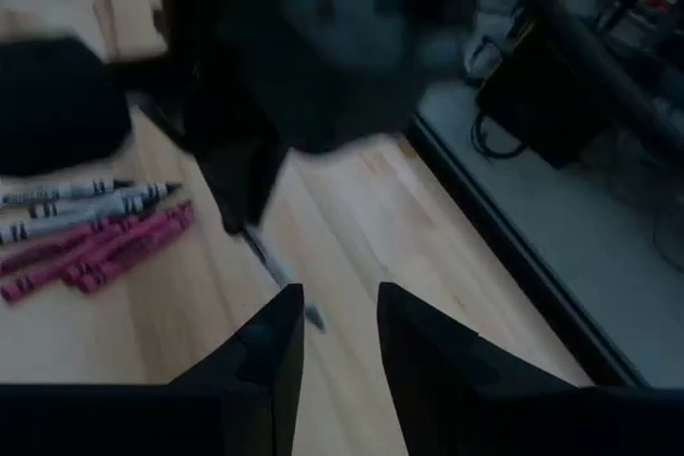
Input: If the gripper slid straight sideways into the magenta crayon at (23, 285), which side of the magenta crayon at (23, 285), as the camera sees it, would take the hit, right or left?
Output: right
Input: Sweeping right in the camera image, does the gripper travel toward or away from the purple crayon at (96, 257)?
Output: away from
